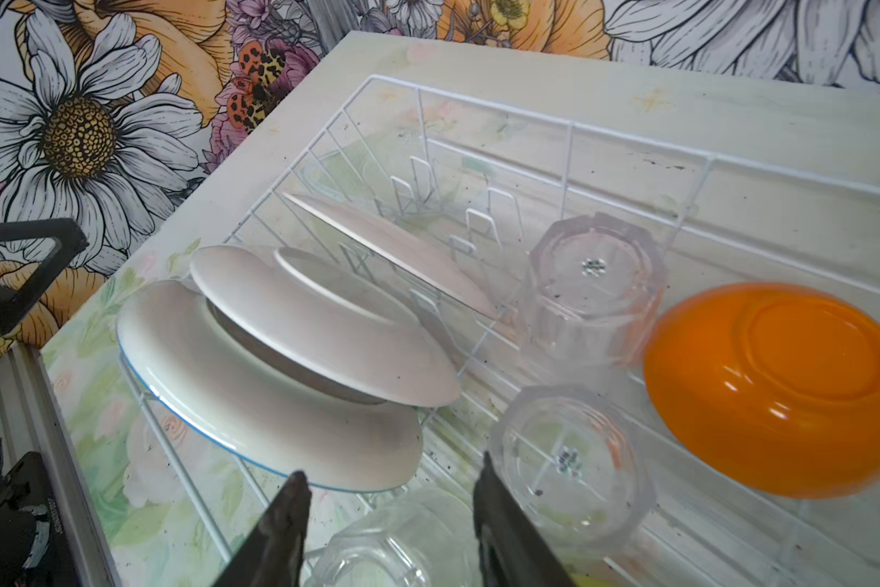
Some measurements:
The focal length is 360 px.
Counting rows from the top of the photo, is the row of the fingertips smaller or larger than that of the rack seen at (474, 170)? larger
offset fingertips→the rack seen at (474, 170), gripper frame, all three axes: 4.0 inches right, 0.3 inches up, 14.2 inches forward
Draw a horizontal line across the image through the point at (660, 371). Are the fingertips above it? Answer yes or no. no
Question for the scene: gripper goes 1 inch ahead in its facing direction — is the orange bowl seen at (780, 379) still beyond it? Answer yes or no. yes
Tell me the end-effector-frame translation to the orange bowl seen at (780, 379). 7.7 inches right, 1.3 inches down, 3.0 inches forward
